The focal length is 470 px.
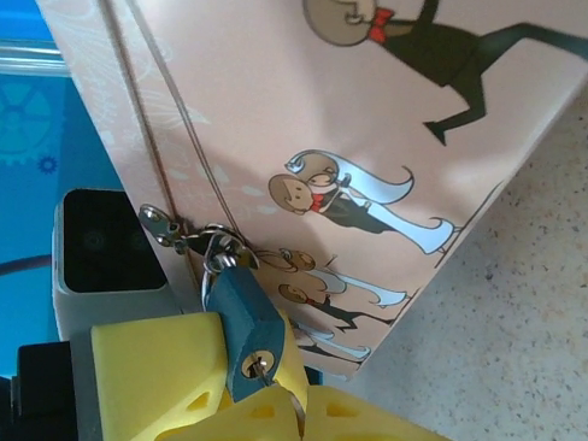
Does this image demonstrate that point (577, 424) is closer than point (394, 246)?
No

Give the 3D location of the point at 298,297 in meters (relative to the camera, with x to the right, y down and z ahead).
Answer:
(0.001, 0.023, 0.140)

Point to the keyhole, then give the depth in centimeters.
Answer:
[257,365], 10.7 centimeters

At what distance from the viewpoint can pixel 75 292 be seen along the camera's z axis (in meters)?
0.176

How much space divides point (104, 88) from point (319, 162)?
0.042 meters

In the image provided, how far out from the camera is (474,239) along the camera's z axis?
24.4cm

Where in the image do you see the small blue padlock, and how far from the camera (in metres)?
(243,310), 0.106 metres

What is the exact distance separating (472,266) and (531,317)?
53mm

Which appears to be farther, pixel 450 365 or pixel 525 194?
pixel 450 365

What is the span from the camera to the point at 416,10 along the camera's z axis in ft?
0.191

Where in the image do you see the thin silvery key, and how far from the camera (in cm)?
(298, 410), 7.9 cm

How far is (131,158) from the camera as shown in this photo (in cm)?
10.7

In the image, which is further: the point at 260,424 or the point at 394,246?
the point at 394,246

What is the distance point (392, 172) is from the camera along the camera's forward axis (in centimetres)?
8.4

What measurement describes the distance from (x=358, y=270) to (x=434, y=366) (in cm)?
20.0

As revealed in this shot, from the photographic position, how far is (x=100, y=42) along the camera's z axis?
0.258 ft

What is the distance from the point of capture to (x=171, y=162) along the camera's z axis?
0.104 m

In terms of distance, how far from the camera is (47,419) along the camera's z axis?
151mm

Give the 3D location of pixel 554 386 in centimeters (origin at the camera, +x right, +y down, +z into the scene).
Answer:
(10.0, 6.4, 17.7)
